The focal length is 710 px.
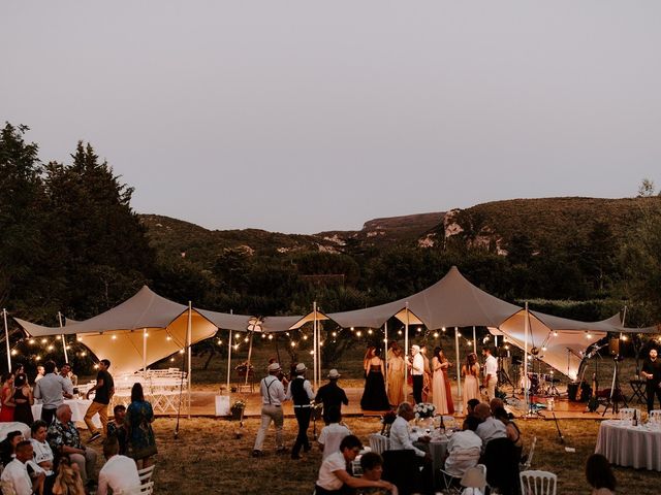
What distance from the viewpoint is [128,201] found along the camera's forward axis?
5806cm

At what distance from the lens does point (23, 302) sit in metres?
25.7

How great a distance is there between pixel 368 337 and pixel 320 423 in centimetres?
1290

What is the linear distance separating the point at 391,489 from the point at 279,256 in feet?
223

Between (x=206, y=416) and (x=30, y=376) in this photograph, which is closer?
(x=206, y=416)

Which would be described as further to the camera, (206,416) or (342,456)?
(206,416)

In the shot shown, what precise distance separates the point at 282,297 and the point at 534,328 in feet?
63.5

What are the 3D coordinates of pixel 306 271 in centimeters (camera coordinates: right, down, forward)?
(-207, 207, 6078)

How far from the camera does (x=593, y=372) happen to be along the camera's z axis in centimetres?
2477

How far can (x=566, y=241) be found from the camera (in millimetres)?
58750

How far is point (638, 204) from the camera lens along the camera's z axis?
1895 cm

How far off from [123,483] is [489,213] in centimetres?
7550

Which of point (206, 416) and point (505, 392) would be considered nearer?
point (206, 416)

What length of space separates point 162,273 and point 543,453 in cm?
3111

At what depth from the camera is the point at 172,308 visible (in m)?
16.1

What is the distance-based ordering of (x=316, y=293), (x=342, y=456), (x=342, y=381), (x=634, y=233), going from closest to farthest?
(x=342, y=456) → (x=634, y=233) → (x=342, y=381) → (x=316, y=293)

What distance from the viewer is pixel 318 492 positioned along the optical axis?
645 cm

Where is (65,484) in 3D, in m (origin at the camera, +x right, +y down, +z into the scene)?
(-2.32, 2.07, 6.23)

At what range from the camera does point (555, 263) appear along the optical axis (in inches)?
1756

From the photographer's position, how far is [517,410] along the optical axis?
622 inches

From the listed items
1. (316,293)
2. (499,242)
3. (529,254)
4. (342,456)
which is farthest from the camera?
(499,242)

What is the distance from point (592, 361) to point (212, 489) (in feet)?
69.2

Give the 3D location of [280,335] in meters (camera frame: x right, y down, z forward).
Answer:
(-2.15, 3.80, 30.67)
